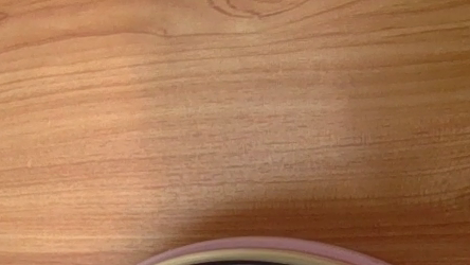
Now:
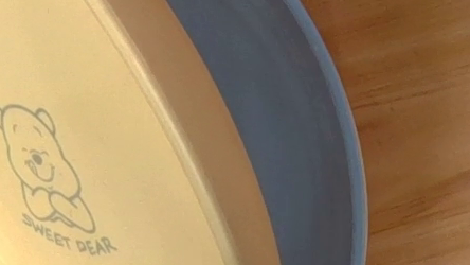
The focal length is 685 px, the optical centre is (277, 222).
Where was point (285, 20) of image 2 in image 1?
out of view
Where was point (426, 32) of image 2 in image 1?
out of view
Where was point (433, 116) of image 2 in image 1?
out of view
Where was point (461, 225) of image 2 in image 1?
out of view
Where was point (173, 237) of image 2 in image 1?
out of view
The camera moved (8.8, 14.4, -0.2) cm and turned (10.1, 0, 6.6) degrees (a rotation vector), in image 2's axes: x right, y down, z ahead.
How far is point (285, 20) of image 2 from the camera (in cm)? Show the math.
In image 1: out of view, so can't triangulate
Depth ≈ 19.1 cm
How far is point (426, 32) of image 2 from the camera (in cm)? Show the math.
In image 1: out of view, so can't triangulate
Depth ≈ 21.0 cm
